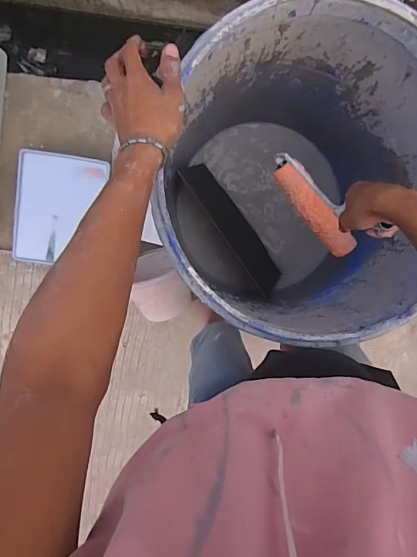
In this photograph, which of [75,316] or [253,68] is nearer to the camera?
[75,316]

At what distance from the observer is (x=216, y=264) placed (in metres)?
1.195

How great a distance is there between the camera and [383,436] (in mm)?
282

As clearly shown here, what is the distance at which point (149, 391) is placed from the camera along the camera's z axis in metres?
1.417

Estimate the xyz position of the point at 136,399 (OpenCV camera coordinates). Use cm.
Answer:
(-24.2, 40.7, 142.1)

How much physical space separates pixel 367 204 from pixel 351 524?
0.377m

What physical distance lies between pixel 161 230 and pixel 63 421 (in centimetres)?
28.8

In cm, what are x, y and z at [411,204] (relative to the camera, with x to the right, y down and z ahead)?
(22.7, -8.3, 44.2)

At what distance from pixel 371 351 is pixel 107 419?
944mm

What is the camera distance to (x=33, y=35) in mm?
1756

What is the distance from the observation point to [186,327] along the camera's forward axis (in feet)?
4.546

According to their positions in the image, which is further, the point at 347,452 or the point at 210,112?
the point at 210,112

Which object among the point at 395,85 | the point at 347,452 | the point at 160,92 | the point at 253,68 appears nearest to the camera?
the point at 347,452

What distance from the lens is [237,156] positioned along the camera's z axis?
1.143m

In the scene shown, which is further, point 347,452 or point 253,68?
point 253,68

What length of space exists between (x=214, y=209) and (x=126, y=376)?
0.658m

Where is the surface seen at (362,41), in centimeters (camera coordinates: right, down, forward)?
(24.9, -38.0, 63.5)

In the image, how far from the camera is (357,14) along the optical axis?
54.0cm

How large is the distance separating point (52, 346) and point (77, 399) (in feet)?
0.143

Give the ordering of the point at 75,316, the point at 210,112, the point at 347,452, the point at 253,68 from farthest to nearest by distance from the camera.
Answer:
the point at 210,112 > the point at 253,68 > the point at 75,316 > the point at 347,452

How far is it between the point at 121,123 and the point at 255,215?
2.452 ft

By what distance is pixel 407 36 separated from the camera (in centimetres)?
53.4

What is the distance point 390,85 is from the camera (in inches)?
27.11
